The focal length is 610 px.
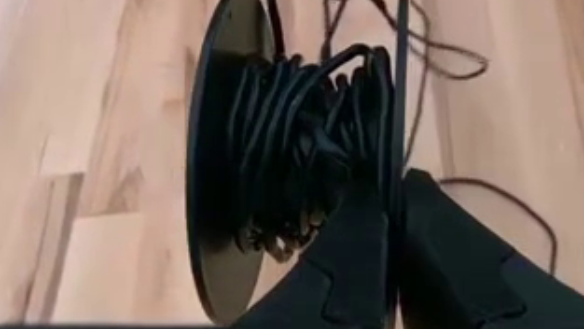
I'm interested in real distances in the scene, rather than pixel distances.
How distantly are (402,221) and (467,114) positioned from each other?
0.915 feet

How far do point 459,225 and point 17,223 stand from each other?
0.360 meters

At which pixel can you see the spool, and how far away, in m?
(282,167), 0.123 m

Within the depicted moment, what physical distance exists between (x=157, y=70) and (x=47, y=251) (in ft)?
0.449

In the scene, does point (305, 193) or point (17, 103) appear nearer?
point (305, 193)

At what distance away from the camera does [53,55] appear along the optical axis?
453 mm

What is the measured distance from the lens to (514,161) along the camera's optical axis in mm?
330

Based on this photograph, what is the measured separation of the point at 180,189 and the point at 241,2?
0.821ft

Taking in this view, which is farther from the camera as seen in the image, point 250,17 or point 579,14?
point 579,14

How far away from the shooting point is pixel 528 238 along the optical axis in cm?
30.9

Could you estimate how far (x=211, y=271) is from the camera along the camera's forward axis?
0.121 m

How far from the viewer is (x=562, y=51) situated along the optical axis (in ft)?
1.167

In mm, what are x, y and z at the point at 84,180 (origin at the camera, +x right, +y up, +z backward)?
(-130, -9, -392)

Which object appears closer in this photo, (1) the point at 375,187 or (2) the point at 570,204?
(1) the point at 375,187

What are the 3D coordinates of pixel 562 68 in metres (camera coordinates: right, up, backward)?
(0.163, 0.058, -0.350)

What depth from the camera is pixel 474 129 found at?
1.131 feet

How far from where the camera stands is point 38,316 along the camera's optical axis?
35.2cm

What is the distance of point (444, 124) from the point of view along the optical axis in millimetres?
352
